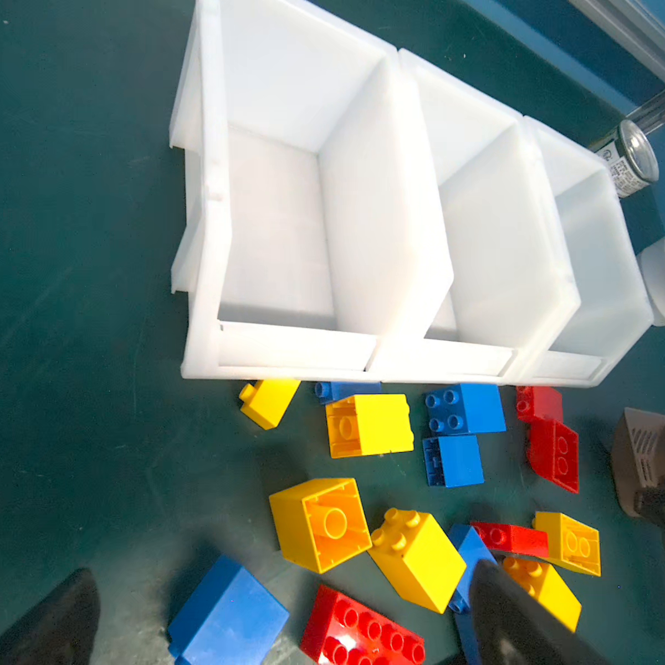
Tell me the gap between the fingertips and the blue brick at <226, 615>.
82mm away.
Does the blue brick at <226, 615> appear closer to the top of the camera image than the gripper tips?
No.
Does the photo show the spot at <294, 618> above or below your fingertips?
The spot at <294, 618> appears below the fingertips in the photo.
